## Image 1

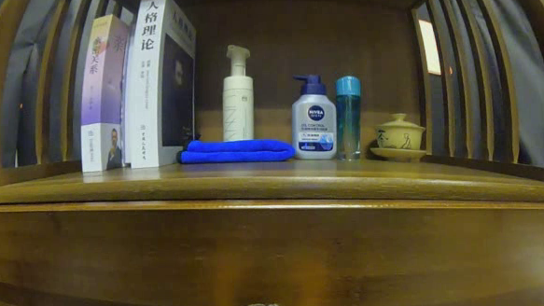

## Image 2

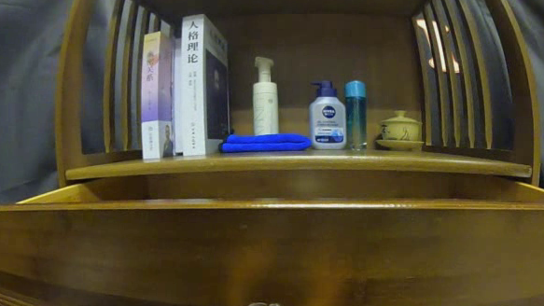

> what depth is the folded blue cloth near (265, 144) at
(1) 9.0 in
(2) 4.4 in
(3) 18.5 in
3
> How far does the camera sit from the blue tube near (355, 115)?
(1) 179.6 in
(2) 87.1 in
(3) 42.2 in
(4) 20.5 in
4
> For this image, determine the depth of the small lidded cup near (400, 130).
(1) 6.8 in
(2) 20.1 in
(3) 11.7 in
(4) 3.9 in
2
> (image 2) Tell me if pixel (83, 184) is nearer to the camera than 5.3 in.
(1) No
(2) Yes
1
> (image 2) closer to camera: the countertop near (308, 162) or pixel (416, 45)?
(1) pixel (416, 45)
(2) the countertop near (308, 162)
2
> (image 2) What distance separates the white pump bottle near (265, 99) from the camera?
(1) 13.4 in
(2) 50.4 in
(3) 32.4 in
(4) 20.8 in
4
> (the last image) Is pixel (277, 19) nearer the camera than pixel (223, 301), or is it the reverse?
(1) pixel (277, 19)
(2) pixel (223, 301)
2
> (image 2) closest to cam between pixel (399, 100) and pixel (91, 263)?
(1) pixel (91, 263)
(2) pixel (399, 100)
1
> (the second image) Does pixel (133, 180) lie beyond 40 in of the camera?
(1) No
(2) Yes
1
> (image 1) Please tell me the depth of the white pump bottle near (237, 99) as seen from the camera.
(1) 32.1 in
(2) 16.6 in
2
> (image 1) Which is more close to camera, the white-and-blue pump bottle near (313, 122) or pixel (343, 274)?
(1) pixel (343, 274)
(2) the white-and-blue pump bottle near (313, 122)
1
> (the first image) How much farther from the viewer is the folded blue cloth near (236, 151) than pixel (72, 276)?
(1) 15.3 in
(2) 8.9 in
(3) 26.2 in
2
